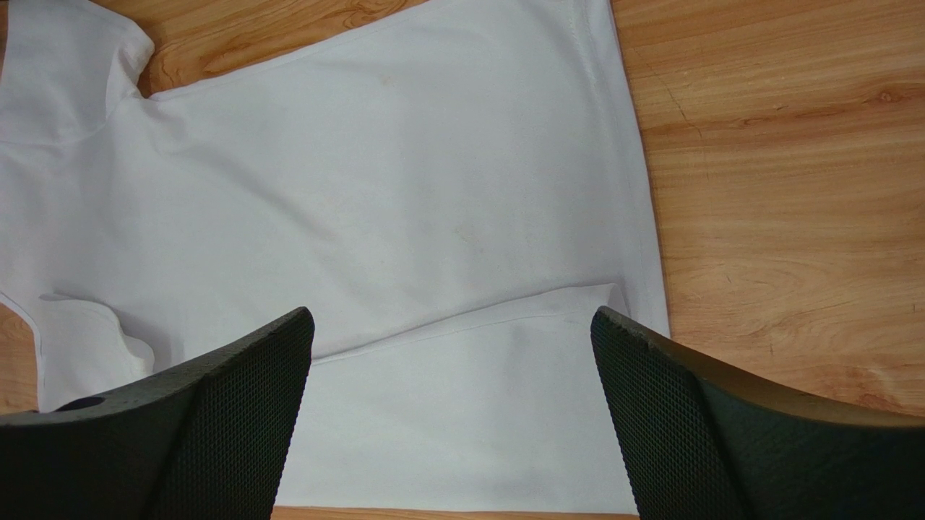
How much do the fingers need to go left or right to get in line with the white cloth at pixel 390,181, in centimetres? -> 4.2cm to the left
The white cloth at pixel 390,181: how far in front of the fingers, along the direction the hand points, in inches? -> approx. 5.8in
